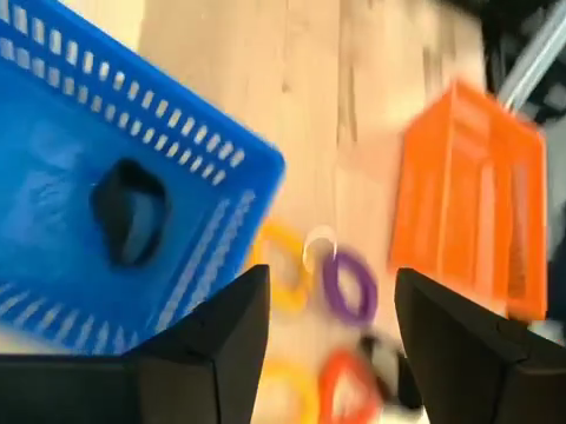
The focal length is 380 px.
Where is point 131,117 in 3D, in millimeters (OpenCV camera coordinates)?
(-90, -56, 230)

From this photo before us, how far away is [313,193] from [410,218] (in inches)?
3.50

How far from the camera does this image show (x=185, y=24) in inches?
11.67

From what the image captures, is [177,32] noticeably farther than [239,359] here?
Yes

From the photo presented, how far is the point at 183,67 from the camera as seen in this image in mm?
284

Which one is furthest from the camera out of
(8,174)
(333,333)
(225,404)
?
(333,333)

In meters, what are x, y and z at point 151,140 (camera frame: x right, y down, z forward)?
(-0.082, -0.045, 0.241)

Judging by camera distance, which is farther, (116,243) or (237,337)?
(116,243)

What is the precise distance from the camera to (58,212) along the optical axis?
0.712 feet

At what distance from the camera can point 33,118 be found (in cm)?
22.4

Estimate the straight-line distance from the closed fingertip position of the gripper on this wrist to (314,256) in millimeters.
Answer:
186

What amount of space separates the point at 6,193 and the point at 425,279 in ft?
0.71

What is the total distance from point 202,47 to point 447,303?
0.919 ft

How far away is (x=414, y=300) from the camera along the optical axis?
91 mm

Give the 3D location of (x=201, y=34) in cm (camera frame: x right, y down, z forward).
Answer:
(-6.4, -13.9, 30.0)

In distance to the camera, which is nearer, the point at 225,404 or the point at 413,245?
the point at 225,404

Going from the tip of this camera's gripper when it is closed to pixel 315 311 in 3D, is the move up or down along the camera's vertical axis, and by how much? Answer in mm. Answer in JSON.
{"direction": "down", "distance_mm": 54}

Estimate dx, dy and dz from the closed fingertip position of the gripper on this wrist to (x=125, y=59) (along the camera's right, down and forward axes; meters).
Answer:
(-0.093, -0.097, 0.086)

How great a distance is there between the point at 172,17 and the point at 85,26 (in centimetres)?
11.8

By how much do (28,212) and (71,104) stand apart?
71mm

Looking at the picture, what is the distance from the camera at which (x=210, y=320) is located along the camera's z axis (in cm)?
7.2

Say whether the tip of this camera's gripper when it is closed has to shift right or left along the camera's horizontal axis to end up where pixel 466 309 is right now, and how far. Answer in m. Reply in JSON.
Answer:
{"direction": "right", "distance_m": 0.024}

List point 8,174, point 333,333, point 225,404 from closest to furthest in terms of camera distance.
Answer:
point 225,404, point 8,174, point 333,333

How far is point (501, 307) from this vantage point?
335 millimetres

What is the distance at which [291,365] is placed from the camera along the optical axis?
0.855 feet

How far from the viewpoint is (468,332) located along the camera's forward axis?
6.8 centimetres

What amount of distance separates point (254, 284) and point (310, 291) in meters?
0.20
